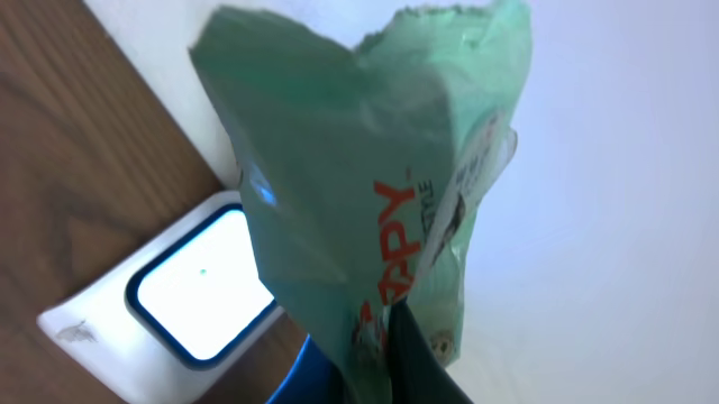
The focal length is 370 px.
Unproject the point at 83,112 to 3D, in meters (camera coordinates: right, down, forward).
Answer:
(-0.190, -0.061, 0.252)

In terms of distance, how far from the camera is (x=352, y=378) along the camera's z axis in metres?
0.071

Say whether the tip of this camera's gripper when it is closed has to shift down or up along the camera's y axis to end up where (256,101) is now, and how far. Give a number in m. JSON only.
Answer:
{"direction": "up", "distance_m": 0.053}

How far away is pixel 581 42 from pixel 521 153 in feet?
0.190

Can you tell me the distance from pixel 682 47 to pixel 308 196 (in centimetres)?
16.6

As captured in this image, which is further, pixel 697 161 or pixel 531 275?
pixel 531 275

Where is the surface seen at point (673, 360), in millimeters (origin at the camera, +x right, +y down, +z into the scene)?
(198, 100, 225)

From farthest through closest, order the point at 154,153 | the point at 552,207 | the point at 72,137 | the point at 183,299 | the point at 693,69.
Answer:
the point at 154,153 > the point at 72,137 > the point at 183,299 > the point at 552,207 > the point at 693,69

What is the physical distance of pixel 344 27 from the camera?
0.640ft

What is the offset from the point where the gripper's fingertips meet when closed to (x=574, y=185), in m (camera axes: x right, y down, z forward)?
(0.115, -0.043, 0.096)

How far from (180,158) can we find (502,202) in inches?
9.84

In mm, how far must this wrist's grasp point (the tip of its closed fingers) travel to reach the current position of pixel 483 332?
225

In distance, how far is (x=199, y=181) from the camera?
1.020 feet

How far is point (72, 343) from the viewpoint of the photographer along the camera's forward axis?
201 mm

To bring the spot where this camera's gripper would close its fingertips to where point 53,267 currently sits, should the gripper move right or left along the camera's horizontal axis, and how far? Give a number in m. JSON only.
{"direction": "left", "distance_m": 0.187}

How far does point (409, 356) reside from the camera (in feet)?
0.218

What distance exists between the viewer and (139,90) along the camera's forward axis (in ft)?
0.934

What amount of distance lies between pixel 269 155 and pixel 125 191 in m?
0.247

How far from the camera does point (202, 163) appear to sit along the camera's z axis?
31.6 centimetres

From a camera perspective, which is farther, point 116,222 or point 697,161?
point 116,222

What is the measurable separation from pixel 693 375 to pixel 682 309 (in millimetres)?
58

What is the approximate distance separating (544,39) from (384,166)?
0.135m

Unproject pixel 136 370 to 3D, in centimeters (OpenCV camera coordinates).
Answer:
(-13.0, 10.1, 21.4)

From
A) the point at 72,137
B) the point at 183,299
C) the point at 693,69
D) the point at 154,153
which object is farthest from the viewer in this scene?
the point at 154,153

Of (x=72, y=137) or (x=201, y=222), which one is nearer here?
(x=72, y=137)

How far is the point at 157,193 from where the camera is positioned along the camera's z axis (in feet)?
0.924

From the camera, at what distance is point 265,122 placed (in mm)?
66
